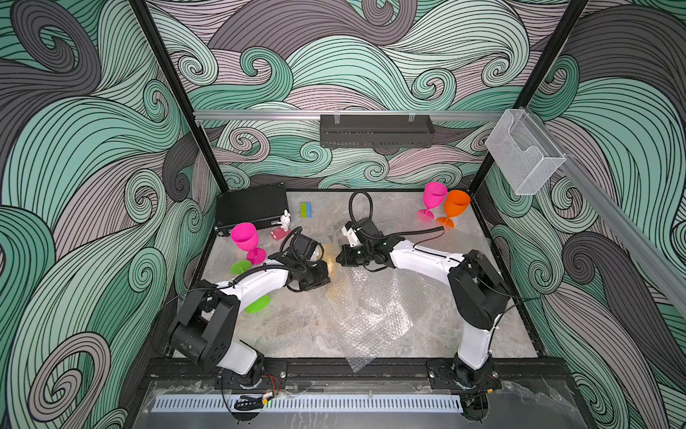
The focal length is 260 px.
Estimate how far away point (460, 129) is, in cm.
103.4
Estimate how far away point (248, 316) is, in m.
0.862
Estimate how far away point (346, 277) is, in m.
0.847
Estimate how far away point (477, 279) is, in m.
0.553
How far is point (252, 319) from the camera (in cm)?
85.4
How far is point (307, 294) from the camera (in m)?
0.904
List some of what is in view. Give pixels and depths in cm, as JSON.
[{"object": "bubble wrapped orange glass", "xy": [456, 202], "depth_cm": 97.9}, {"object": "white slotted cable duct", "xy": [443, 402], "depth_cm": 71.0}, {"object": "black ribbed case", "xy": [264, 204], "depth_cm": 119.7}]
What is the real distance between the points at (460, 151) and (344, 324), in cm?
85.2
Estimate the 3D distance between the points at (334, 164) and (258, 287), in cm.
74.6
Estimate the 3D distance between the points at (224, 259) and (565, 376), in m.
1.161
